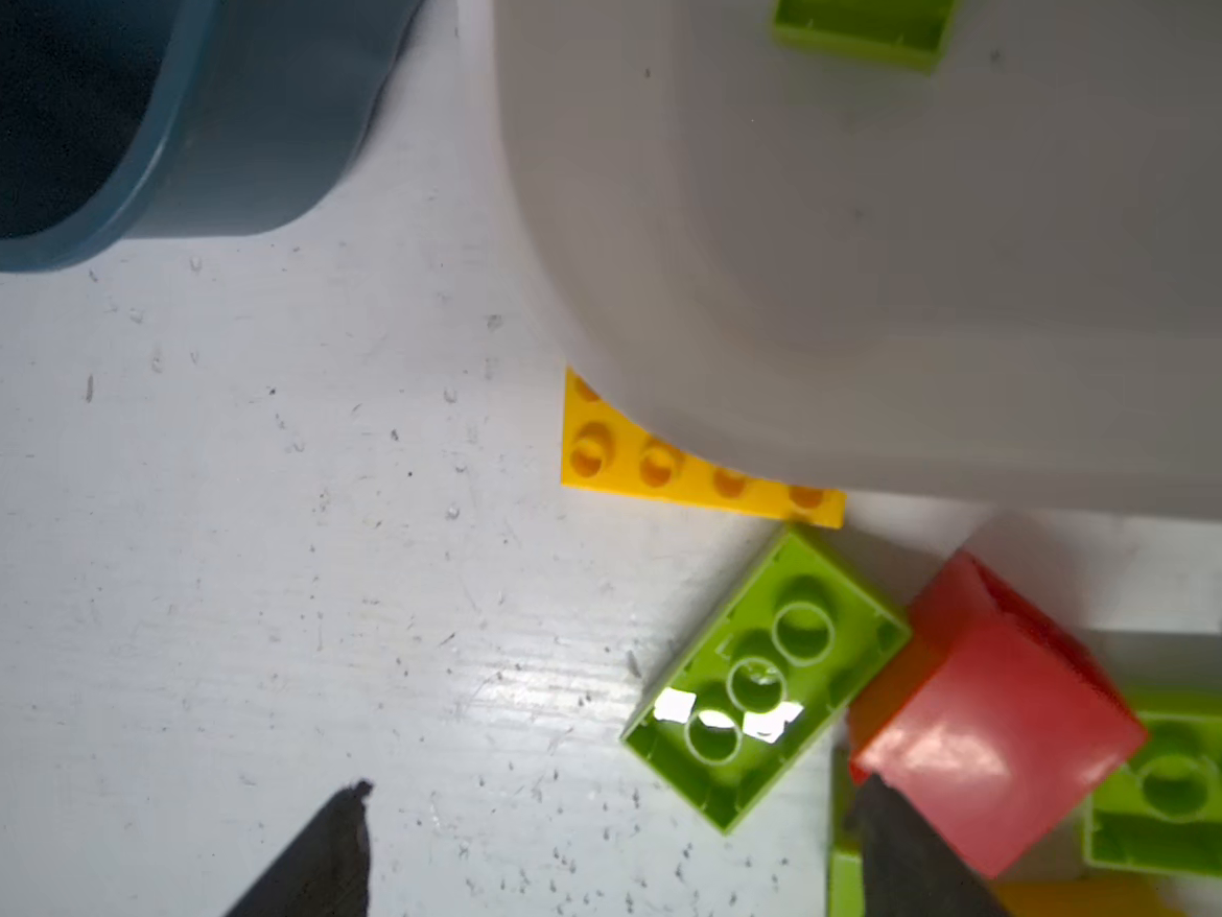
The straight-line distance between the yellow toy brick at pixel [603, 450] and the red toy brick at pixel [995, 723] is 0.089 meters.
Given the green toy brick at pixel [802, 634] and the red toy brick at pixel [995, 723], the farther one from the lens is the green toy brick.
